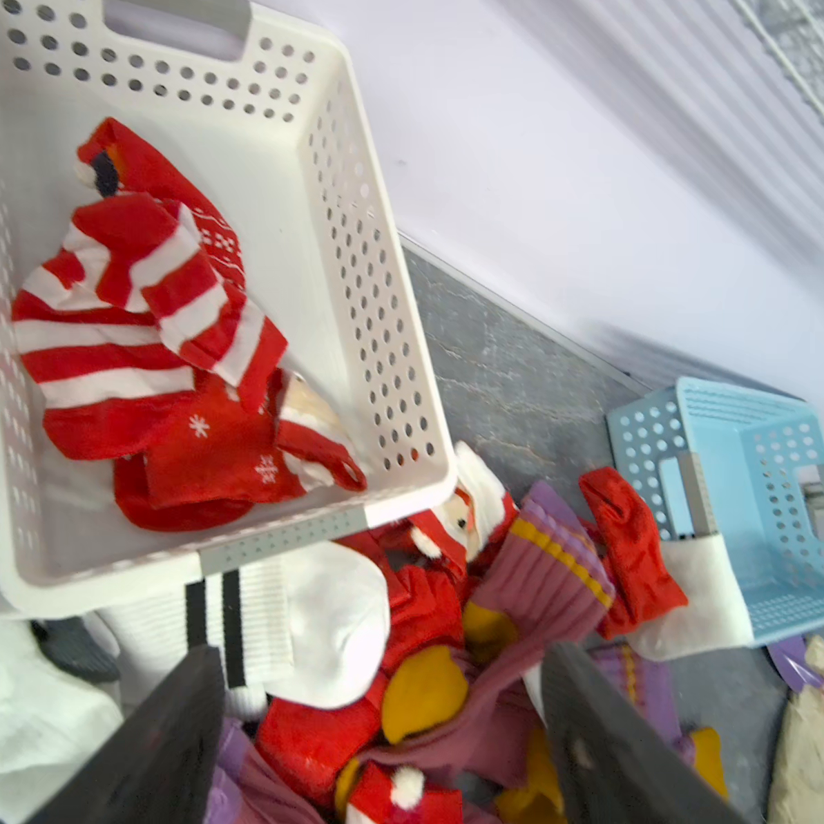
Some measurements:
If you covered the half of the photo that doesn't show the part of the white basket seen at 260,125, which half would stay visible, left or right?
left
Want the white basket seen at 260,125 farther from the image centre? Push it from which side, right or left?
right
